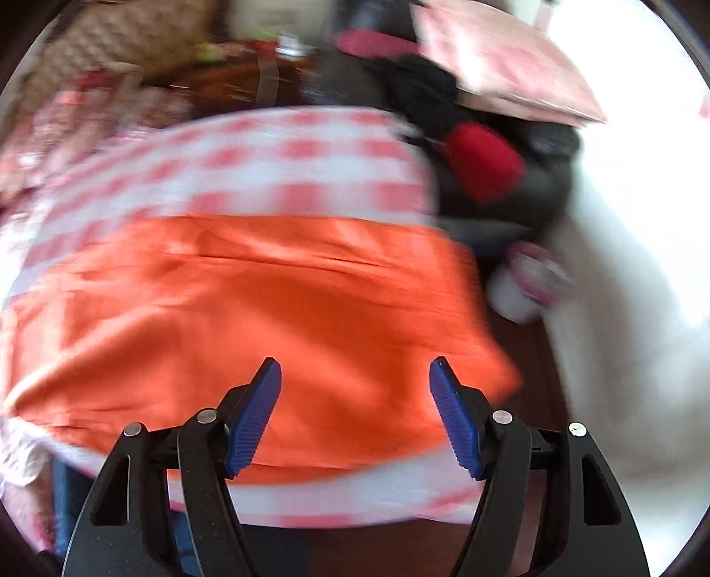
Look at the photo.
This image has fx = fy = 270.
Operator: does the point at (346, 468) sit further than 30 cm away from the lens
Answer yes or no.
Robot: No.
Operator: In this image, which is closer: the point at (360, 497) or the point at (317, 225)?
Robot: The point at (360, 497).
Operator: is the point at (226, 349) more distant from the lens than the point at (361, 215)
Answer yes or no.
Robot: No.
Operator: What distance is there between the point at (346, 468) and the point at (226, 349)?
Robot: 12.1 cm.
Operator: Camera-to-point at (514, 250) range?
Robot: 84.0 cm.
